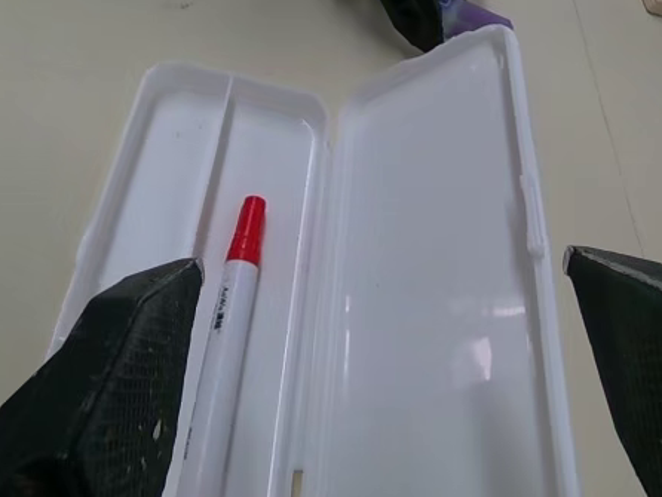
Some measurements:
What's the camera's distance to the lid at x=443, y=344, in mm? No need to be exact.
Looking through the camera, the lid at x=443, y=344 is about 190 millimeters away.
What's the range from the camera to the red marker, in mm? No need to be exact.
The range from the camera to the red marker is 214 millimeters.
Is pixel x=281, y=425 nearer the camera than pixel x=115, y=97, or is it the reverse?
Of pixel x=281, y=425 and pixel x=115, y=97, the shallower in depth is pixel x=281, y=425.
